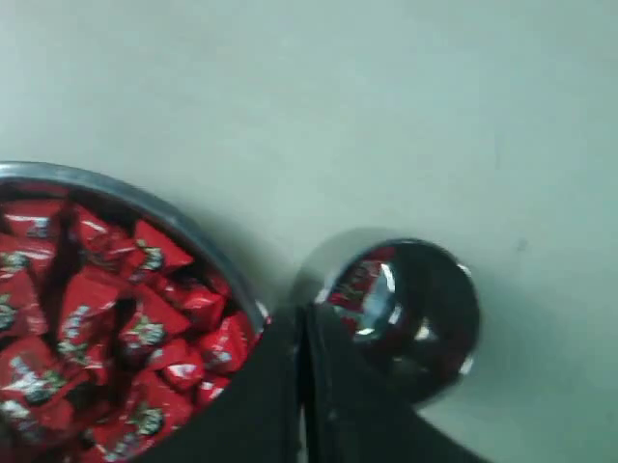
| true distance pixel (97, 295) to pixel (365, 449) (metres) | 0.18 |
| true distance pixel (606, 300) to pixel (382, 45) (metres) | 0.19 |
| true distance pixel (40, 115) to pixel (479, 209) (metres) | 0.23 |
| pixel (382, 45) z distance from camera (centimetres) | 26 |
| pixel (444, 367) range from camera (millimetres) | 194 |
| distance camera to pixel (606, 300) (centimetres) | 28 |
